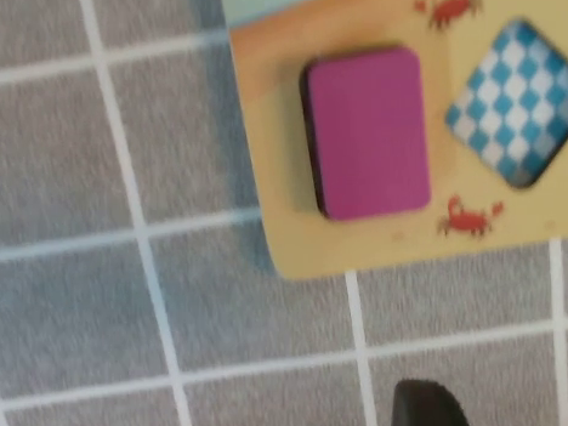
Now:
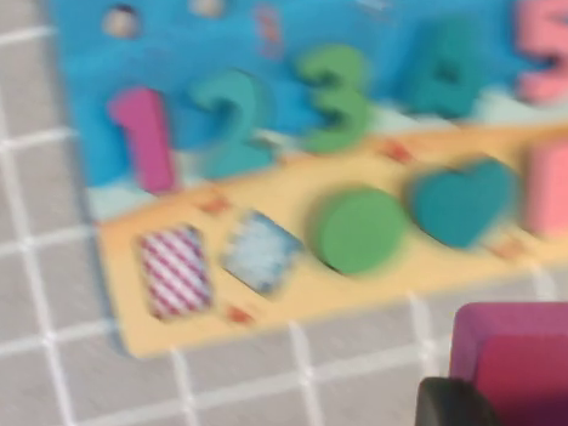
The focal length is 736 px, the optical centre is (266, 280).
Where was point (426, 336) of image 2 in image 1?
out of view
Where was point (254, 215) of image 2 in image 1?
[521, 37]
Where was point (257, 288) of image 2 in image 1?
[505, 169]
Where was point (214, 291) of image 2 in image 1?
[430, 175]
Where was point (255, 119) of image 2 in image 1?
out of view
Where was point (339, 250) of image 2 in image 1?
out of view
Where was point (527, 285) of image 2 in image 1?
out of view
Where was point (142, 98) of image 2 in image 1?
out of view
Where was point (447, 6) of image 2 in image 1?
out of view
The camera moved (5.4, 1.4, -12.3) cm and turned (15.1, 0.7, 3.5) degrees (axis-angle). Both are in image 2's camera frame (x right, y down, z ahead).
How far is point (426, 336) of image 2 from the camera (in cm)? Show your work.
Same point in image 1: out of view, so can't triangulate
Depth: about 29.1 cm
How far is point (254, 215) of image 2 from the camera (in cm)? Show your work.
Same point in image 1: (521, 37)
Lens distortion: small
Corrected for the turn = (521, 37) rotated by (-15.1, -0.7, -3.5) degrees = (489, 226)
Disparity in x = 489 - 254 = 235 px
Pixels from centre = 489 - 266 = 223 px
Depth = (focal length * move right - pixels from centre * move ahead) / disparity = (736 * 5.4 - 223 * (-12.3)) / 235 = (3974.4 - (-2742.9)) / 235 = 6717.3 / 235 = 28.6 cm
